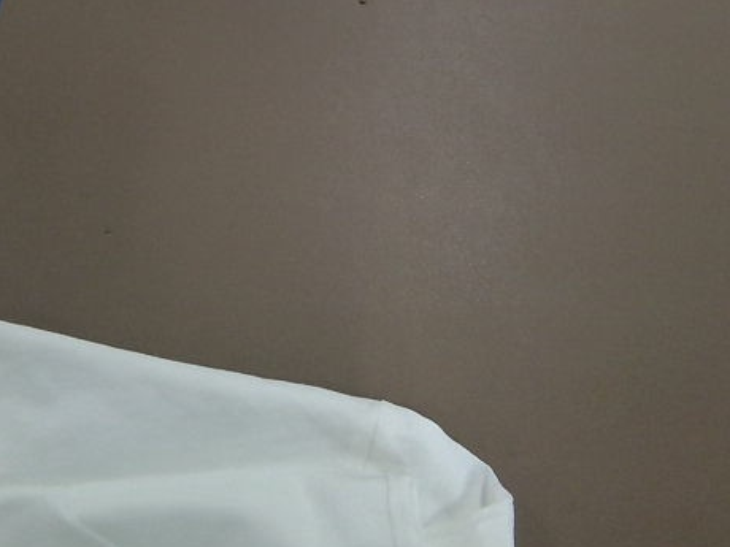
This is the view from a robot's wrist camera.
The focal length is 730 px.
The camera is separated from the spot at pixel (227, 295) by 31.5 cm.
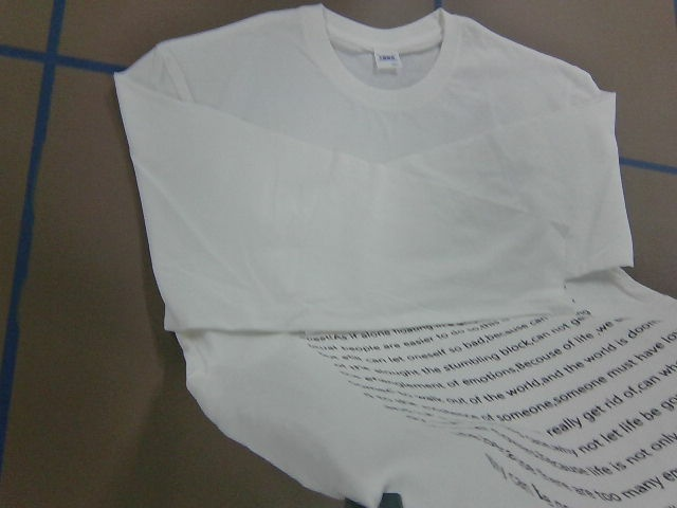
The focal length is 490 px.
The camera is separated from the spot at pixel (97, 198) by 44.3 cm.
